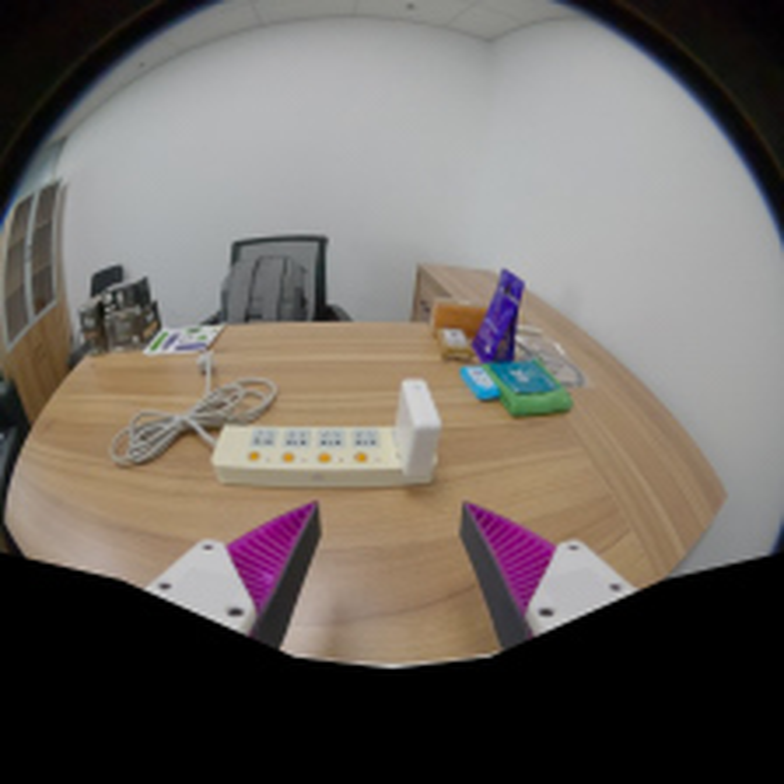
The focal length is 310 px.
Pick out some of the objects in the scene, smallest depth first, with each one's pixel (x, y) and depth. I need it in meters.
white power strip: [575, 582], 0.070 m
white power strip: [204, 579], 0.070 m
white power adapter: [418, 421], 0.280 m
white power strip: [404, 453], 0.319 m
coiled gray cable: [152, 432], 0.336 m
green tissue pack: [526, 386], 0.517 m
blue packet: [477, 379], 0.527 m
blue packet: [523, 376], 0.544 m
purple snack bag: [495, 337], 0.585 m
black office chair: [306, 253], 1.111 m

